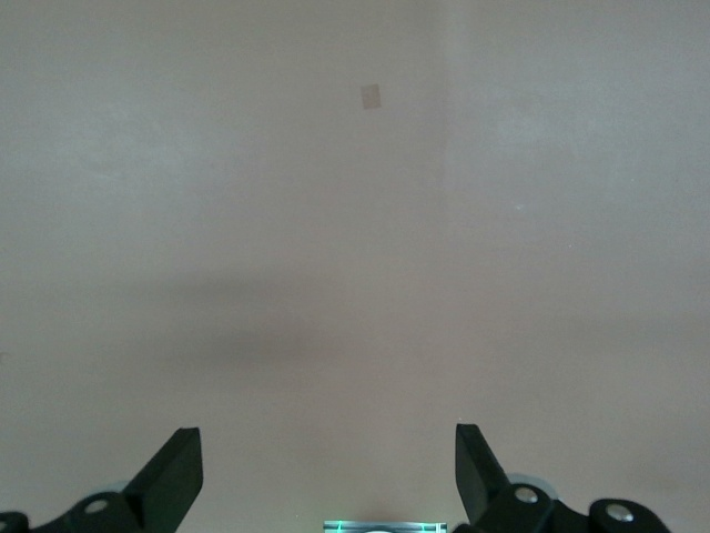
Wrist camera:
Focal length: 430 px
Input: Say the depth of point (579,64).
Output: ~538 millimeters.
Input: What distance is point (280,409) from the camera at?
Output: ~653 millimeters.
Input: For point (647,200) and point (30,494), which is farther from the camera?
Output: Point (30,494).
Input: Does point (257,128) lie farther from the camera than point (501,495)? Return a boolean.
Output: True
